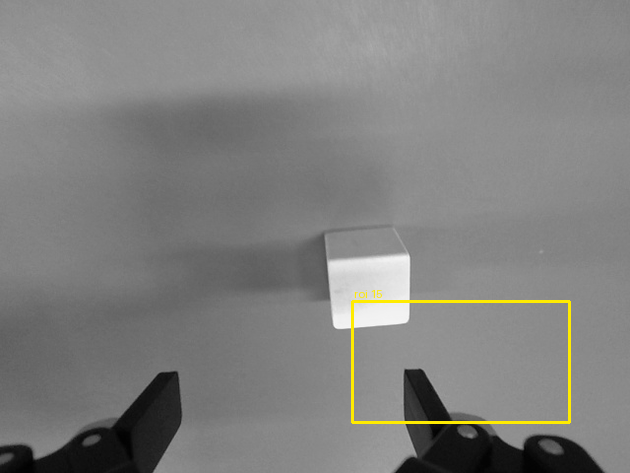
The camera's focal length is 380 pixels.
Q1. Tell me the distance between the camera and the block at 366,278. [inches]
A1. 8.5 inches

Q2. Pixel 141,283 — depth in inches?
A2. 10.7 inches

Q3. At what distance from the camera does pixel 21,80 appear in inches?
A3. 8.6 inches

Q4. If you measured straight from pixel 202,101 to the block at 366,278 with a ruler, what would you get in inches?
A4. 5.6 inches

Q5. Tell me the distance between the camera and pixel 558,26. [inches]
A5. 8.3 inches

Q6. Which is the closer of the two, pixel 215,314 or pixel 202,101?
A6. pixel 202,101

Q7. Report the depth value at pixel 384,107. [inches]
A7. 8.9 inches

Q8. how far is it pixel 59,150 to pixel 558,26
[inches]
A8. 11.9 inches

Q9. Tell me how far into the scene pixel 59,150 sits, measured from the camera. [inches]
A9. 9.2 inches

